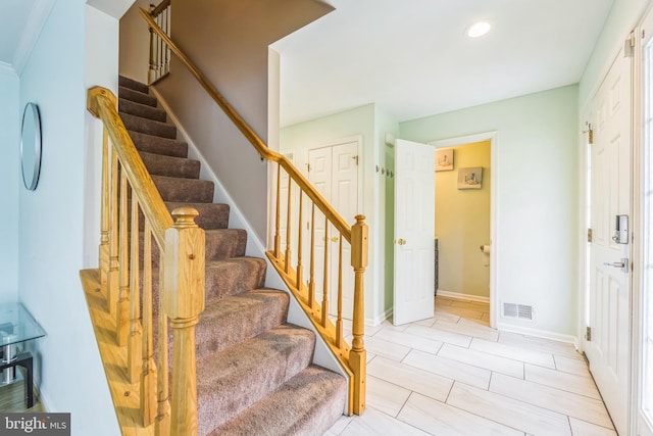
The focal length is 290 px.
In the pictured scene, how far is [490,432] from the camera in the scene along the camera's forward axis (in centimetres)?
155

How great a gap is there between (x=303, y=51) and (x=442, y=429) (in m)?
2.60

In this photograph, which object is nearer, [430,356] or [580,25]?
[580,25]

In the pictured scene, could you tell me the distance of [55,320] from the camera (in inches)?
65.6

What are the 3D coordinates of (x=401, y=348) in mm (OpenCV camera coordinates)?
(664, 1157, 2533)

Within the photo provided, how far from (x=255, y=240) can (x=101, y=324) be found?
113 cm

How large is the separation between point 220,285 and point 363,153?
2.07 metres

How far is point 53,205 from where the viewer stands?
1.71 metres

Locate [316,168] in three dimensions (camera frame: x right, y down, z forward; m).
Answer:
(-0.12, -0.61, 3.55)

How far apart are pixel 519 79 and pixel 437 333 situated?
2.47 m

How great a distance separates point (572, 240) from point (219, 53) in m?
3.57

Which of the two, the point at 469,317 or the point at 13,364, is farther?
the point at 469,317

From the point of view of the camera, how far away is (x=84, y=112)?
137cm

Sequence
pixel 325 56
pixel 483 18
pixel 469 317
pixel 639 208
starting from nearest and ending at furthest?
pixel 639 208 → pixel 483 18 → pixel 325 56 → pixel 469 317

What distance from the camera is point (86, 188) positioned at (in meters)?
1.36

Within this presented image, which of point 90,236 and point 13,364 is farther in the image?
point 13,364

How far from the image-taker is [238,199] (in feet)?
7.87

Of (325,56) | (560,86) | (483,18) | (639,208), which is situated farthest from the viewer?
(560,86)

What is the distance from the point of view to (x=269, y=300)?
183cm

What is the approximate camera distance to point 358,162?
317 centimetres

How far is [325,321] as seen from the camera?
189 centimetres

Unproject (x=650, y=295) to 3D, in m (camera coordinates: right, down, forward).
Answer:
(1.44, 0.34, 1.27)

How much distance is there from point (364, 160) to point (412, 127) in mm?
889
